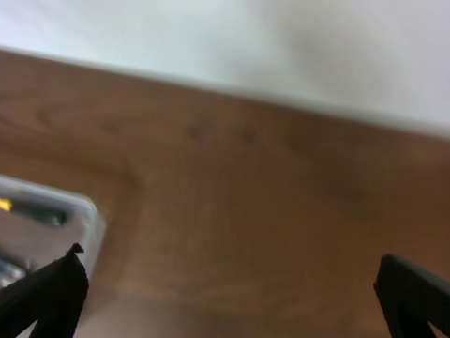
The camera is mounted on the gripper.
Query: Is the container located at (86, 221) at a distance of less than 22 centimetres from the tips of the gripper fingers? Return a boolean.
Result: false
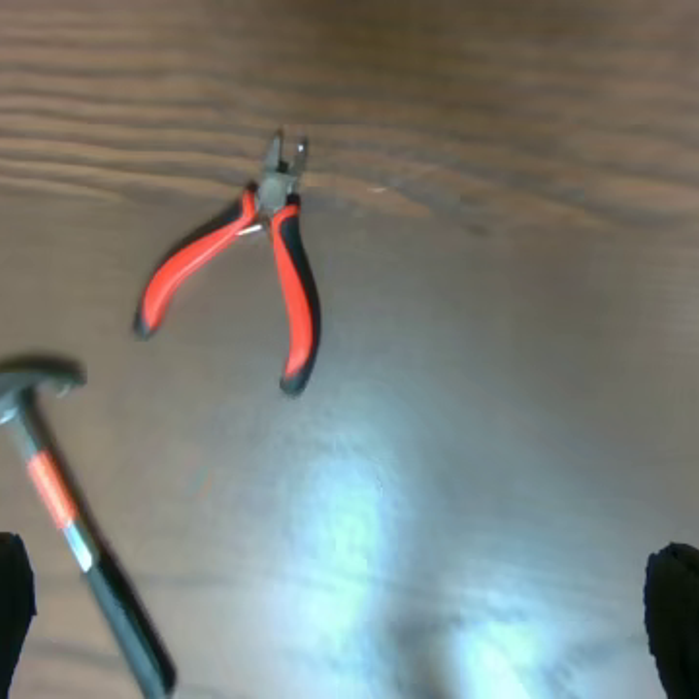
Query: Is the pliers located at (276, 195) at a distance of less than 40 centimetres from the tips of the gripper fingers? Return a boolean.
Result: true
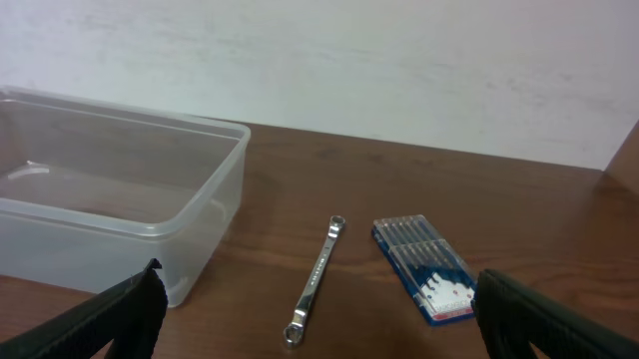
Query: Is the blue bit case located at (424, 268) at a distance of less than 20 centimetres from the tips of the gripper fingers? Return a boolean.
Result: false
